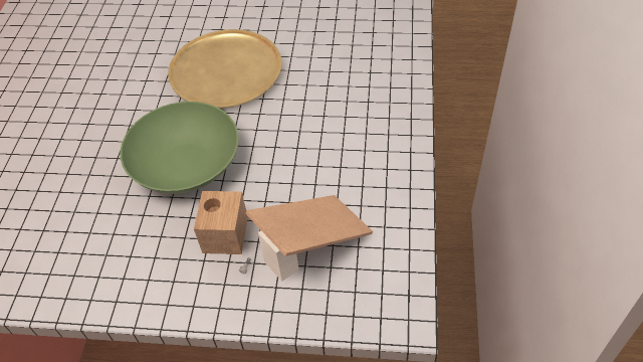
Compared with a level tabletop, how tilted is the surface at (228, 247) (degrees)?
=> 90 degrees
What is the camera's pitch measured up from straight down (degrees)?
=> 38 degrees
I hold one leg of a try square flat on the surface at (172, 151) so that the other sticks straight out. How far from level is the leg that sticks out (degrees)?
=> 88 degrees
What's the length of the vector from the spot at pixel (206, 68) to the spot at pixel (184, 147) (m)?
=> 0.20 meters
